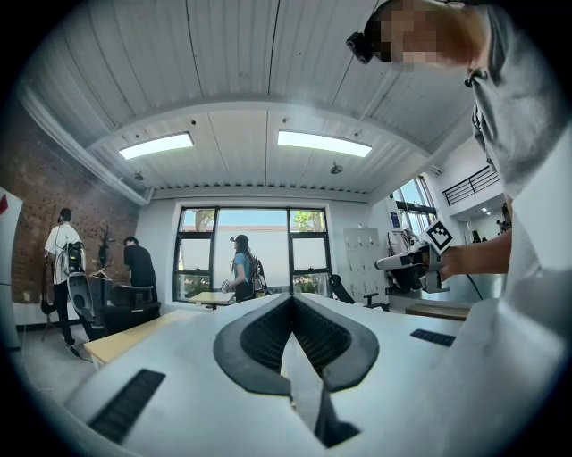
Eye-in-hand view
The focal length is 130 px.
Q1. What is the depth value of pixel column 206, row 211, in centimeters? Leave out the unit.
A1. 294.7

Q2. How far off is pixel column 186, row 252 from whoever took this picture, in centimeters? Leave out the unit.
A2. 262.3

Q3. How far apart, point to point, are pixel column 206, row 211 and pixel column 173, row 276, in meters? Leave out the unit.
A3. 1.653

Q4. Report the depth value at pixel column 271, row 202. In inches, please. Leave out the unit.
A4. 116.0

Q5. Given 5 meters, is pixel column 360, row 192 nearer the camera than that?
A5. yes

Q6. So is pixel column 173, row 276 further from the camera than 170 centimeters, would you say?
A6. yes

